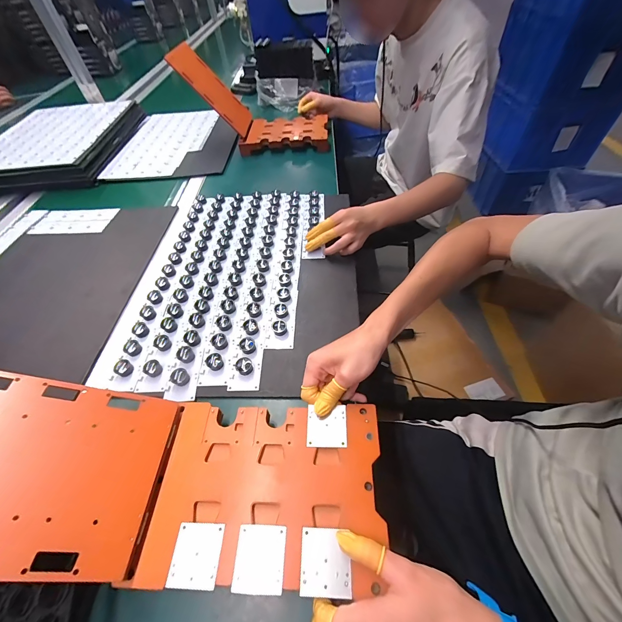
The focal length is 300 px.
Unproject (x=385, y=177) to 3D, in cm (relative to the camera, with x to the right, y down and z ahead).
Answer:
(24.3, -43.6, 97.4)

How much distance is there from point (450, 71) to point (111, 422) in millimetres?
853

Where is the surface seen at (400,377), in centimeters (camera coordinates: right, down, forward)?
(29.0, 21.6, 96.9)

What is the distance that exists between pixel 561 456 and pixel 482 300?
3.468 ft

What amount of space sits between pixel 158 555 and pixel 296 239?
490 millimetres

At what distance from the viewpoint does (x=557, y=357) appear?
3.599ft

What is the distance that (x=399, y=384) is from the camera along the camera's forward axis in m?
0.94

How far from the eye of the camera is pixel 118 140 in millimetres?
936

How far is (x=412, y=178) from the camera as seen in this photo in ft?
2.90

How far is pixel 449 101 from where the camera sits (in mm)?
622

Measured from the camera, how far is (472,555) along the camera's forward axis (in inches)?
18.21

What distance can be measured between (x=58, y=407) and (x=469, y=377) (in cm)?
105.1

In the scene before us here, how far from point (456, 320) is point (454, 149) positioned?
2.155 feet

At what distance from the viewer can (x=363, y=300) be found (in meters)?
1.28

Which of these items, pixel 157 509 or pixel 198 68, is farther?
pixel 198 68

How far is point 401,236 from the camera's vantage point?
1016 millimetres

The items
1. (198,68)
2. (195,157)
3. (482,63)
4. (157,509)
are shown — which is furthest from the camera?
(195,157)

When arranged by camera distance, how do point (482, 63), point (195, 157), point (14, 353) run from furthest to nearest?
1. point (195, 157)
2. point (482, 63)
3. point (14, 353)

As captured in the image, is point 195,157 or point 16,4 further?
point 16,4

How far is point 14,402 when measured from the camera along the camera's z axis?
0.30 meters

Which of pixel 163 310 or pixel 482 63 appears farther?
pixel 482 63

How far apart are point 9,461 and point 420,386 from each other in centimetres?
91.7

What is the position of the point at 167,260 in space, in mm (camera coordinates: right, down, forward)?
(-273, -96, 566)
